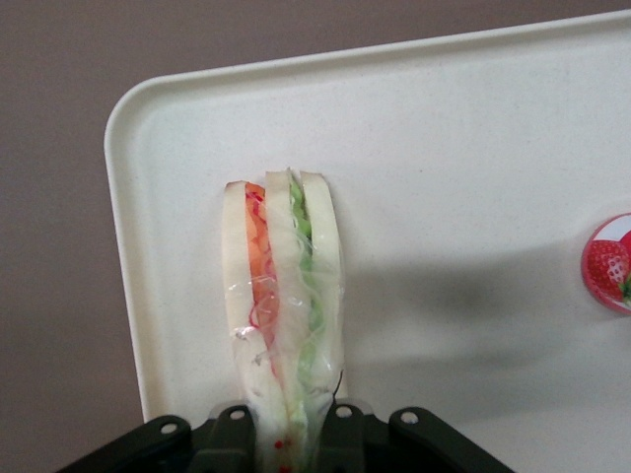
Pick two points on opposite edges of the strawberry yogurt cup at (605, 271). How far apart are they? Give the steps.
Actual size: about 4.0 cm
Endpoints: (605, 222), (605, 305)
Size in the image = 305 - 222 = 83 px
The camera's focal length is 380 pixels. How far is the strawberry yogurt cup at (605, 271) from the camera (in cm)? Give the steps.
Depth = focal length * actual size / size in the image = 380 * 4.0 / 83 = 18.3 cm
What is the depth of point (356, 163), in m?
0.192
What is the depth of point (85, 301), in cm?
20.9
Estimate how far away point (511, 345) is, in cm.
19.4
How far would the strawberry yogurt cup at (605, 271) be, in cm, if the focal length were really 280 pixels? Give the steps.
Depth = focal length * actual size / size in the image = 280 * 4.0 / 83 = 13.5 cm
